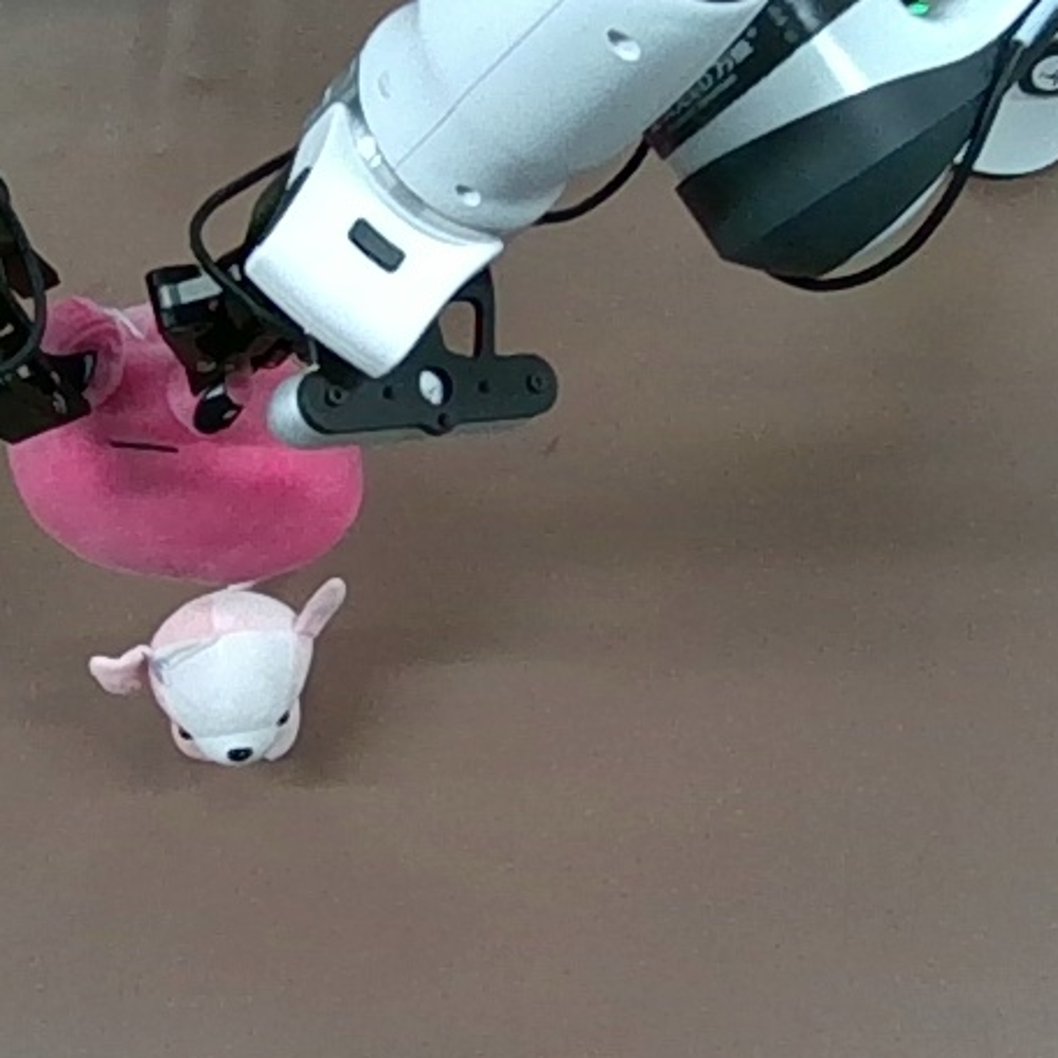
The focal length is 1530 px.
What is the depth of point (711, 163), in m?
0.539
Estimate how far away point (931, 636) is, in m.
1.132
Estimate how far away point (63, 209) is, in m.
1.285
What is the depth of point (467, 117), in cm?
48.8
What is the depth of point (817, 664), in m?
1.125
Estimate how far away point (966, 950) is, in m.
1.053
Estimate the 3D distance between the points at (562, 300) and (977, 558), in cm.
38.1
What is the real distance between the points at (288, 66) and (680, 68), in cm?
93.7
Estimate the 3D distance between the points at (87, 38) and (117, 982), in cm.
82.1
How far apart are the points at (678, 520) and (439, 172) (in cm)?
69.7
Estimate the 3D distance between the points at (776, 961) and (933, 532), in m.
0.358
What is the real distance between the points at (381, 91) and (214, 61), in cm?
88.0
